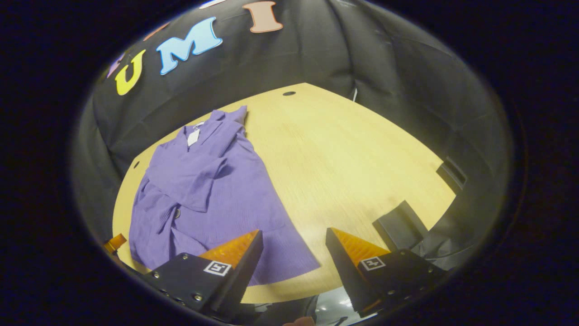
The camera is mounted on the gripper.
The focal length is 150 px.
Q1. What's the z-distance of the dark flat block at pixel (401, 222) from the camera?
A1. 13.7 cm

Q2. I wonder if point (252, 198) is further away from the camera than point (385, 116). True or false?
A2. false

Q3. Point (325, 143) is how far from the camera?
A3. 28.8 cm

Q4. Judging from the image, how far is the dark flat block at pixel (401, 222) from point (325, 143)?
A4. 21.5 cm

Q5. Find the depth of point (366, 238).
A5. 14.6 cm

